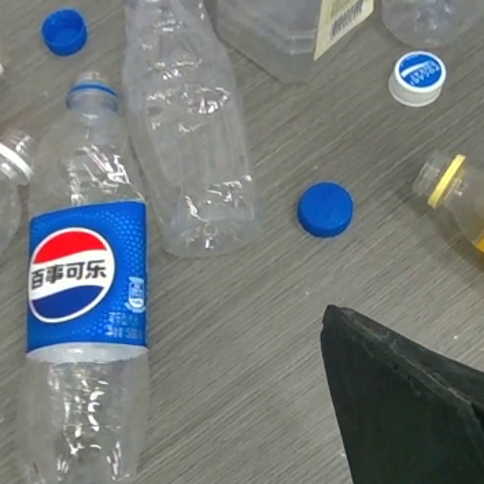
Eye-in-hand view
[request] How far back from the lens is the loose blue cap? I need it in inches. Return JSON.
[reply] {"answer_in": 13.1}
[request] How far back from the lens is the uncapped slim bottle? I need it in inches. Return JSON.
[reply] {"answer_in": 12.5}
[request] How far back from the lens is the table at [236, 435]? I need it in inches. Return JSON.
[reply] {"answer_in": 12.2}
